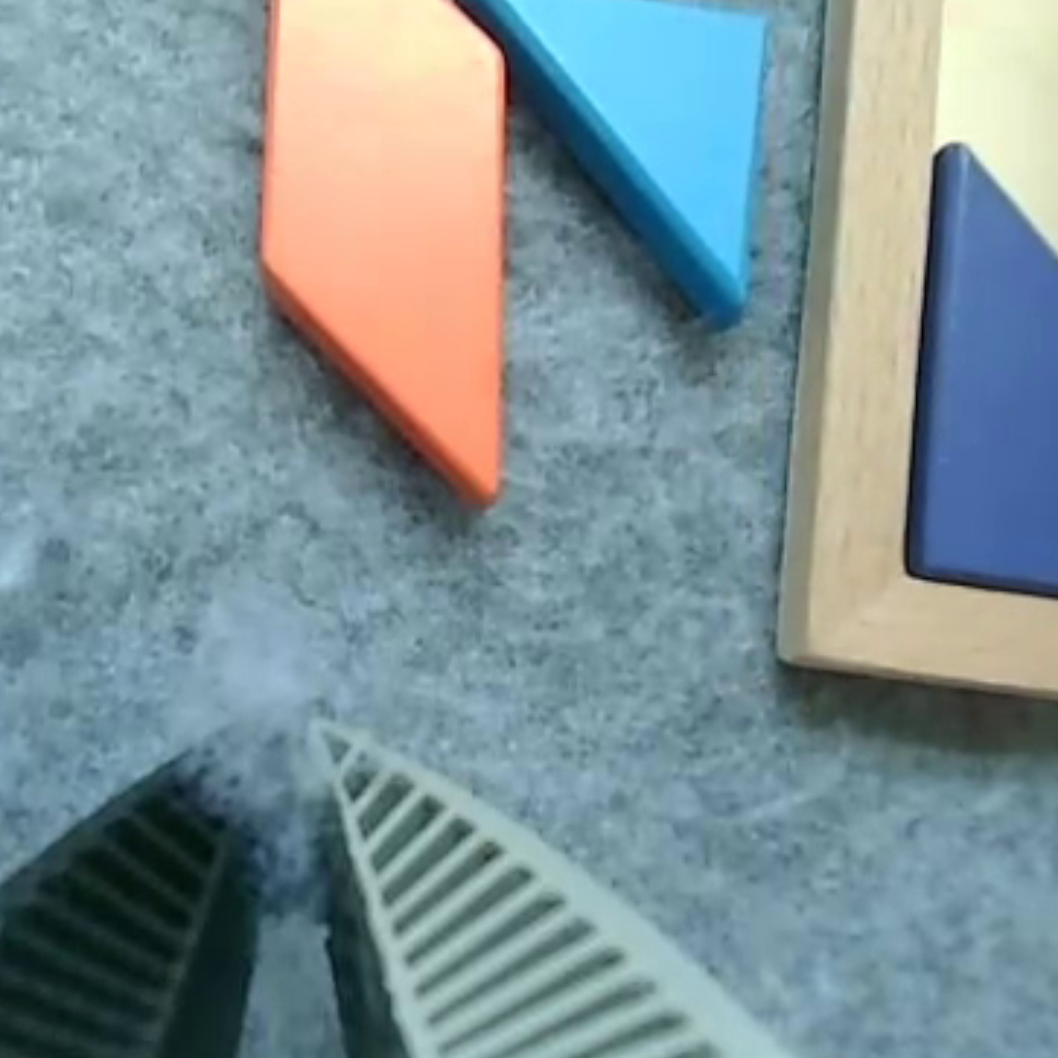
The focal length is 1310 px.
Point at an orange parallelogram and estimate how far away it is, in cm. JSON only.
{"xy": [383, 147], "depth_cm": 13.6}
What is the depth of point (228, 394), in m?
0.141
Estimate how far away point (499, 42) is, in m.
0.142
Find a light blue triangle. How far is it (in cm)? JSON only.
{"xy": [648, 85], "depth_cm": 13.9}
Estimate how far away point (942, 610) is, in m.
0.132
